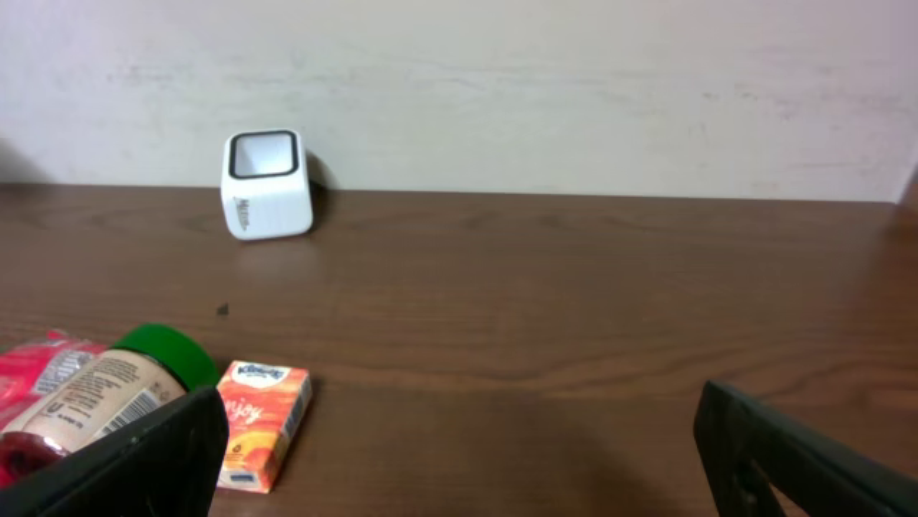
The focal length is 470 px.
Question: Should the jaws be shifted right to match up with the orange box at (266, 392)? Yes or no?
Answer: no

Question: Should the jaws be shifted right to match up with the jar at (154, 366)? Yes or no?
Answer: no

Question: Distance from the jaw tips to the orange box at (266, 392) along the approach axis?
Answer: 5.8 in

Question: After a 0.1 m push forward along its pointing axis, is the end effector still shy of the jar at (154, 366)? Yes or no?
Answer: yes

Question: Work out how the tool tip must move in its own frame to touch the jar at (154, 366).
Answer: left 6.5 in, down 3.5 in, forward 5.2 in

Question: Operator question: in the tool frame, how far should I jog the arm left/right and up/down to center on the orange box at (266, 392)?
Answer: left 4.5 in, down 4.7 in

